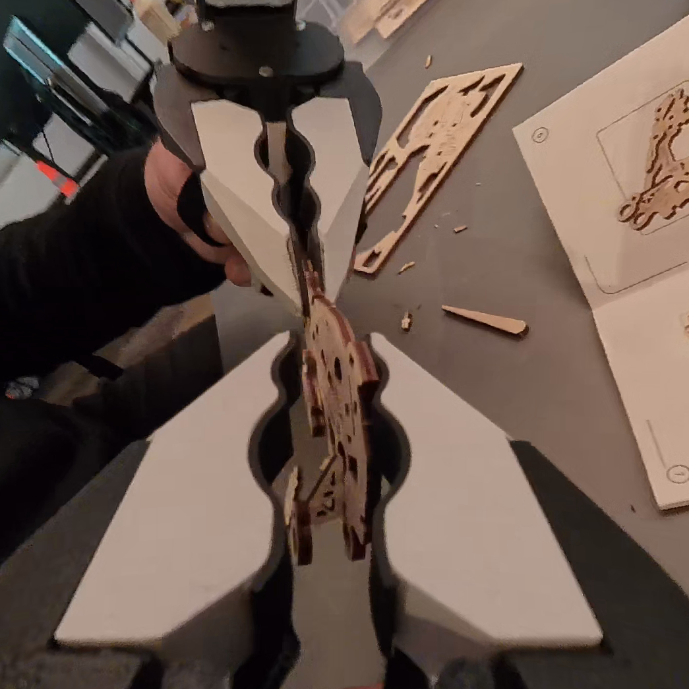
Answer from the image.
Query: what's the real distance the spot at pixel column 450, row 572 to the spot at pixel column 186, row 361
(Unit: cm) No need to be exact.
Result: about 45 centimetres
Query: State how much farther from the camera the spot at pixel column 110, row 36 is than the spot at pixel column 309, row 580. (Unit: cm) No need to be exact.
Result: about 242 centimetres
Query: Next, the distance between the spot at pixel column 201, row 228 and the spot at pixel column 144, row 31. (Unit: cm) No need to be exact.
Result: about 472 centimetres
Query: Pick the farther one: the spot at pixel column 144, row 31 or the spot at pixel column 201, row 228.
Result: the spot at pixel column 144, row 31
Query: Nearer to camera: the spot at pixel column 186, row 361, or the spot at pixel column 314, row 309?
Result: the spot at pixel column 314, row 309
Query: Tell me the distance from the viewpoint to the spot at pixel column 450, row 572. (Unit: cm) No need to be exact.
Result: about 7 centimetres
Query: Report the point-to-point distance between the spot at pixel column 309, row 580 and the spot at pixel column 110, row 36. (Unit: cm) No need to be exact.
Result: about 308 centimetres
